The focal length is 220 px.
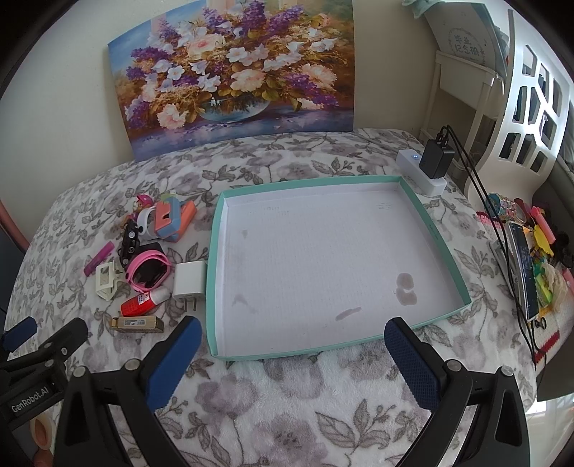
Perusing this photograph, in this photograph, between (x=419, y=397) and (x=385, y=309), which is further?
(x=385, y=309)

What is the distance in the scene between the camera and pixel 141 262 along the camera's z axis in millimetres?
223

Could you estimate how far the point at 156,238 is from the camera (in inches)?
12.02

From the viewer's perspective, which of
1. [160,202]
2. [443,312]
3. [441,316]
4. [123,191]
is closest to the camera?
[441,316]

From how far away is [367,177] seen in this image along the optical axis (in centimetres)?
32.0

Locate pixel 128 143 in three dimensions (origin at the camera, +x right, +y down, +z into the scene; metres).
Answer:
(-0.506, -0.341, 0.487)

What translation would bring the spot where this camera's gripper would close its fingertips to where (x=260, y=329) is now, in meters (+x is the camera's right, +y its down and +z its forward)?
(-0.033, 0.045, 0.094)

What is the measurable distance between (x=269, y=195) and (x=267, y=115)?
261 mm

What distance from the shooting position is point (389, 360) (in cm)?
19.6

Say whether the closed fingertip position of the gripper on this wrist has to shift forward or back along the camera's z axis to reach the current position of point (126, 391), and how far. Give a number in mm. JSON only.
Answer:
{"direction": "back", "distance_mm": 83}

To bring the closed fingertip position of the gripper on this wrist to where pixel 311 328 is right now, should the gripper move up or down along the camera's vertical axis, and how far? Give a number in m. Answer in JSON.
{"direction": "down", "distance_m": 0.043}

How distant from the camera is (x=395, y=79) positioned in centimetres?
40.8

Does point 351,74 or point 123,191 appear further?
point 123,191

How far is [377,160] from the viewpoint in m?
0.398

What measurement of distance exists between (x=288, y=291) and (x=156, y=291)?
0.166 m

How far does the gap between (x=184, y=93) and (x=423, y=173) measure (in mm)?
545

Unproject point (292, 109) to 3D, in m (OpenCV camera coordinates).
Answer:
(0.004, -0.331, 0.432)

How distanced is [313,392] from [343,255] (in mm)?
165

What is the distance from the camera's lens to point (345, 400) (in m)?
0.177

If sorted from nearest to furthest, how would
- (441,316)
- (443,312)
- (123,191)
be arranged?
(441,316)
(443,312)
(123,191)

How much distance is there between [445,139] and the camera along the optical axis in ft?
0.865

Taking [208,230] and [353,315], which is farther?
[208,230]

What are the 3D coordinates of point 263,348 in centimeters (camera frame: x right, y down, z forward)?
(-2.9, 9.9, 21.2)

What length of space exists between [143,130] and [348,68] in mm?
530

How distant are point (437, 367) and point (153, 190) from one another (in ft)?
1.638

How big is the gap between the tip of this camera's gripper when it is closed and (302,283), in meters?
0.123

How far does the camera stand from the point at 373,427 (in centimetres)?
15.6
